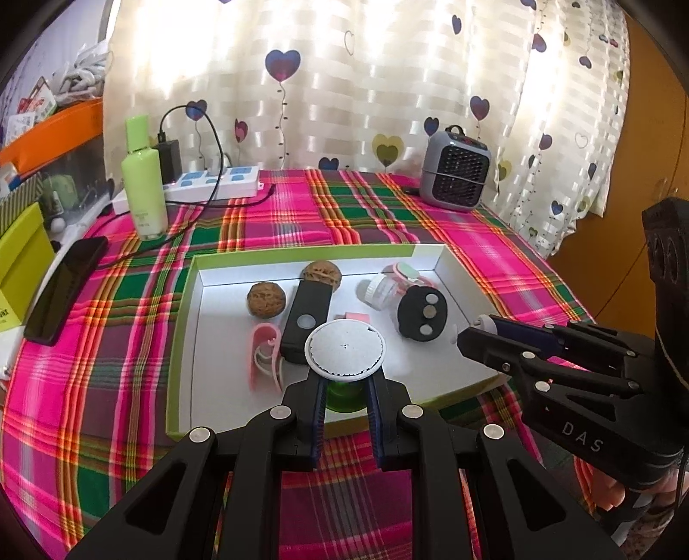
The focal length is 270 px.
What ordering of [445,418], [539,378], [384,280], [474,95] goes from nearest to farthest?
[539,378]
[445,418]
[384,280]
[474,95]

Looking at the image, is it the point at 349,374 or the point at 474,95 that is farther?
the point at 474,95

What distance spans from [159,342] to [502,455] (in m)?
0.223

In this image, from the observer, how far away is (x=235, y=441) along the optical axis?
68 millimetres

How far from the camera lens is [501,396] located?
0.175m

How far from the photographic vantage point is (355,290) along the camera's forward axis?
0.777 feet

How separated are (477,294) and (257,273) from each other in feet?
0.638

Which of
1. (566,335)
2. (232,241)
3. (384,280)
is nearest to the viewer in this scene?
(566,335)

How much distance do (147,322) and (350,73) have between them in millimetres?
508

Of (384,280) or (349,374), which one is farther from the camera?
(384,280)

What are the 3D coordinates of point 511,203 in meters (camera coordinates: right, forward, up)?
(0.487, 0.632, 0.263)

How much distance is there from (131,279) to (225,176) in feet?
0.720

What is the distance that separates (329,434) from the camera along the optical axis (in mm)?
135

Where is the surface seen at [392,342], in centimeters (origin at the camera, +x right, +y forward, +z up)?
(3.8, 20.4, -3.9)

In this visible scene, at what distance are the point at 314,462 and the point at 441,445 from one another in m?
0.037

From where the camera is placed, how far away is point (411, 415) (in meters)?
0.075

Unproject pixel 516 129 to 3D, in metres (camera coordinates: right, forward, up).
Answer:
(0.441, 0.476, 0.418)

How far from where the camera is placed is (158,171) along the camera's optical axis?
225mm

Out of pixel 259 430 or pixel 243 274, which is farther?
pixel 243 274

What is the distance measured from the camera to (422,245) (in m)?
0.247

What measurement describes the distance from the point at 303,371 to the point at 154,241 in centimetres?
24.7

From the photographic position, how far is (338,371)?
0.098 m

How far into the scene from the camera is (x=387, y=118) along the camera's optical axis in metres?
0.457
